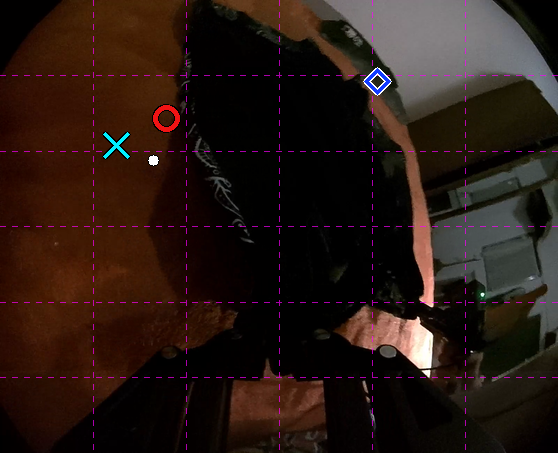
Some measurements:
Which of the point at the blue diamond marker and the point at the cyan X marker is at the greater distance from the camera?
point at the blue diamond marker
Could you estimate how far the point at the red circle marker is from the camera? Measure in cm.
14.1
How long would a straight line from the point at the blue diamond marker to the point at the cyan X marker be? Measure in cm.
87.9
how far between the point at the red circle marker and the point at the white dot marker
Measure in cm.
4.3
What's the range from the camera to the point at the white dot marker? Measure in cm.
13.1
